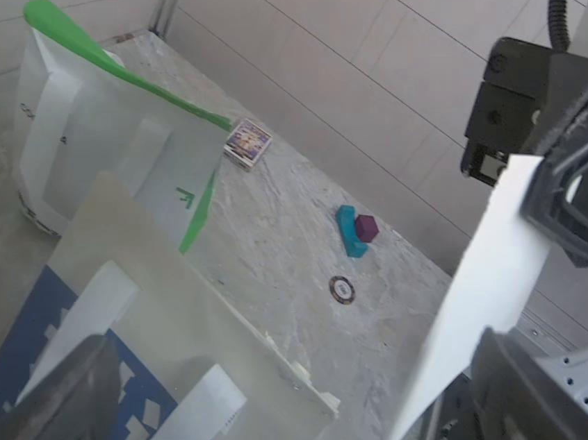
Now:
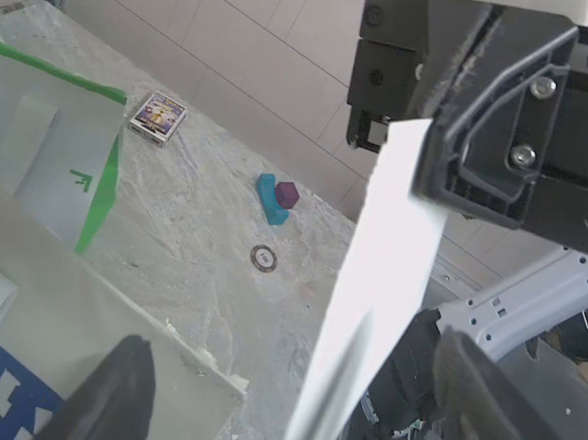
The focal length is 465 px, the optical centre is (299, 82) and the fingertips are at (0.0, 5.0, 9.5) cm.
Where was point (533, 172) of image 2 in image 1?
out of view
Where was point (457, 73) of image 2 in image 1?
[570, 123]
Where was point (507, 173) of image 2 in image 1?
out of view
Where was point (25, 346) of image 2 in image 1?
[141, 342]
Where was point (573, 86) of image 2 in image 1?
out of view
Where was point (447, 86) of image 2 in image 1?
[559, 133]
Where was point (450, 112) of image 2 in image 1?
[559, 154]
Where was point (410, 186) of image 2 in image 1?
[517, 209]
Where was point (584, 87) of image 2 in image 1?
out of view
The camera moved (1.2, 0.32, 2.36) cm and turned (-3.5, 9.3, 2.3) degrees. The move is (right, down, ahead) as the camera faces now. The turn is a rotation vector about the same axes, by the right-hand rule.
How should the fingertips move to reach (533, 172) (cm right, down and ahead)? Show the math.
Match in image 1: out of view, so can't triangulate
Estimated depth ≈ 16.3 cm
Right of the camera ≈ 8.2 cm
Down from the camera ≈ 2.9 cm
Offset = (right, down, depth) − fingertips = (8.2, 2.9, 16.3) − (0.0, 5.0, 9.5) = (8.2, -2.1, 6.8) cm
If I closed now, would that point be between the fingertips? no
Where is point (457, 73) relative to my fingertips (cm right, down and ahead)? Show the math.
Match in image 1: (570, 123)
Lens distortion: small, but non-square pixels can throw off triangulation
Estimated depth ≈ 13.3 cm
Right of the camera = (x − centre x) × depth / focal length = (457 − 299) × 13.3 / 465 = 4.5 cm
Down from the camera = (y − centre y) × depth / focal length = (73 − 82) × 13.3 / 465 = -0.3 cm
Offset = (right, down, depth) − fingertips = (4.5, -0.3, 13.3) − (0.0, 5.0, 9.5) = (4.5, -5.3, 3.8) cm
If I closed now, would that point be between the fingertips? no
